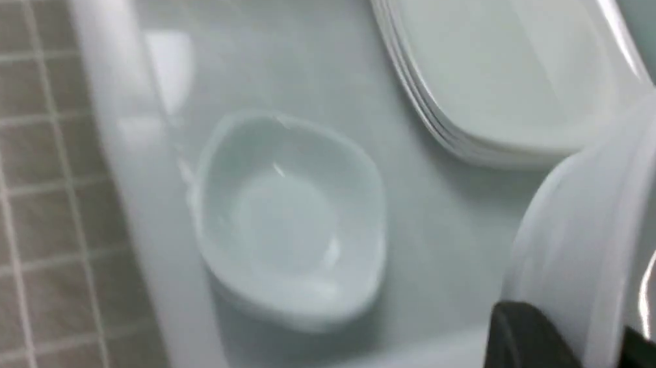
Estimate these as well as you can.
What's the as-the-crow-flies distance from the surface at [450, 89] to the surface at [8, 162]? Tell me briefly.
30.2 centimeters or so.
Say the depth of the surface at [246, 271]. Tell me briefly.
Somewhere near 36.9 centimeters.
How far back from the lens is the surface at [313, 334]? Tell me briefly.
Looks like 37.6 centimeters.
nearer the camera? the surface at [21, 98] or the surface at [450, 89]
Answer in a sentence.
The surface at [21, 98] is closer to the camera.
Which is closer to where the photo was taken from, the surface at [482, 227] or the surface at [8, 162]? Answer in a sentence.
That would be the surface at [8, 162].
